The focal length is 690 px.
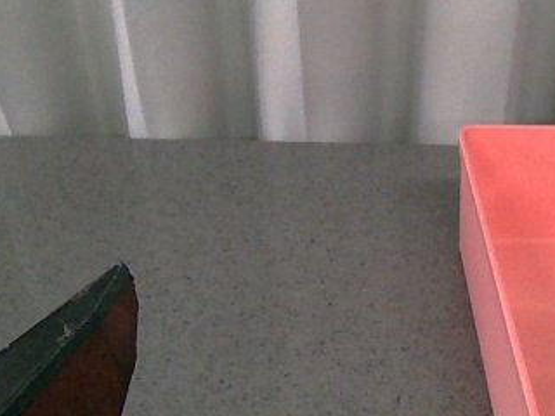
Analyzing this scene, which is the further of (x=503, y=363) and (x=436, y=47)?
(x=436, y=47)

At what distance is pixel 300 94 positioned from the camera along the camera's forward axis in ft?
2.211

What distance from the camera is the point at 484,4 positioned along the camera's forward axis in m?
0.602

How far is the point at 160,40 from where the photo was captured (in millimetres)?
678

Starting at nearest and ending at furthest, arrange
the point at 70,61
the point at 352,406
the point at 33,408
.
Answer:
the point at 33,408
the point at 352,406
the point at 70,61

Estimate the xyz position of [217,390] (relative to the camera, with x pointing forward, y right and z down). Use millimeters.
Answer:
(462, -37, 116)

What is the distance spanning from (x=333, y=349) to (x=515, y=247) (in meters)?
0.183

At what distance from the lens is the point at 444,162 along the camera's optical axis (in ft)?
2.196

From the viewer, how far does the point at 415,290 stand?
20.55 inches

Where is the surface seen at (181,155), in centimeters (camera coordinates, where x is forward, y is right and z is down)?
(71.2, -9.6, -5.4)

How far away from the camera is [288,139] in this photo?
0.717 meters

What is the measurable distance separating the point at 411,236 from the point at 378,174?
0.101 metres

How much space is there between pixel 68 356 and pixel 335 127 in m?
0.636

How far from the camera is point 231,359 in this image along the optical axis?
48.3cm

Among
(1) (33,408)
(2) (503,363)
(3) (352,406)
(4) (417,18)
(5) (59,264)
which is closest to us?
(1) (33,408)

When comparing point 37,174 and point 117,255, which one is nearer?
point 117,255

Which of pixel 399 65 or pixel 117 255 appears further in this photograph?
pixel 399 65

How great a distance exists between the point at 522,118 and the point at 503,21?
128 millimetres

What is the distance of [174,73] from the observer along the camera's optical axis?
2.313ft

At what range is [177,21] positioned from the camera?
0.673m

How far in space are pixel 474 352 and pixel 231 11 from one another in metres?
0.403

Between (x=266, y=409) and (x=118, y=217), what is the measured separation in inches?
9.88

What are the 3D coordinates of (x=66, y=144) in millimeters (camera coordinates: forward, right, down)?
(741, -217, -67)
